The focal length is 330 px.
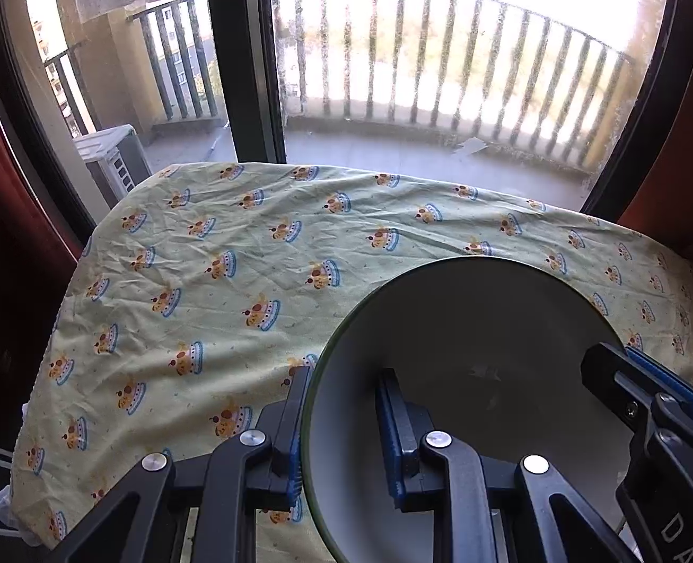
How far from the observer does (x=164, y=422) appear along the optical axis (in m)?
0.242

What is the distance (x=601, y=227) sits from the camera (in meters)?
0.413

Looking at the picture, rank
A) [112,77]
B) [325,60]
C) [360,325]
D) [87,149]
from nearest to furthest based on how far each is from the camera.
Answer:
[360,325], [325,60], [87,149], [112,77]

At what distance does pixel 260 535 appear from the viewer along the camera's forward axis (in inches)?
7.75

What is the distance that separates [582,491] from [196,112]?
2.568 m

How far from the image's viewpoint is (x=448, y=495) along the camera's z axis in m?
0.057

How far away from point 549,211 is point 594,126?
0.314 m

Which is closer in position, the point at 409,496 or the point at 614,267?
the point at 409,496

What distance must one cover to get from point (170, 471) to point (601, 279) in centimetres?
49.9

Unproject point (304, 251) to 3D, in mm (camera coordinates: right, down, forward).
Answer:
(-47, -34, 366)

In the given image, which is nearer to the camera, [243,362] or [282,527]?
[282,527]

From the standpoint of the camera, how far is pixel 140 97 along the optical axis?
69.61 inches

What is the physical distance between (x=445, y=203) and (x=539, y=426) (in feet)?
1.168

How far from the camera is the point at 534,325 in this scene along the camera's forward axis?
0.118 m

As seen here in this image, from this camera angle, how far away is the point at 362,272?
0.348m

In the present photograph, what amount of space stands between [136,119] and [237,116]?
6.840 feet

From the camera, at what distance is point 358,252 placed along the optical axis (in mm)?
366

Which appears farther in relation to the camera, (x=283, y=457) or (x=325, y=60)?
(x=325, y=60)

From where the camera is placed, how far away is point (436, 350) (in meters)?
0.123

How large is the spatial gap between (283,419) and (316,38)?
2.003ft

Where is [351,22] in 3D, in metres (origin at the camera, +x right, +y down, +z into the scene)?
(0.010, -0.453, 0.437)

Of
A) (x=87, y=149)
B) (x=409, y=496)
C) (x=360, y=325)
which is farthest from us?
(x=87, y=149)

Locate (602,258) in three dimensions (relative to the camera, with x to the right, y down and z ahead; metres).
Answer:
(0.381, -0.038, 0.377)
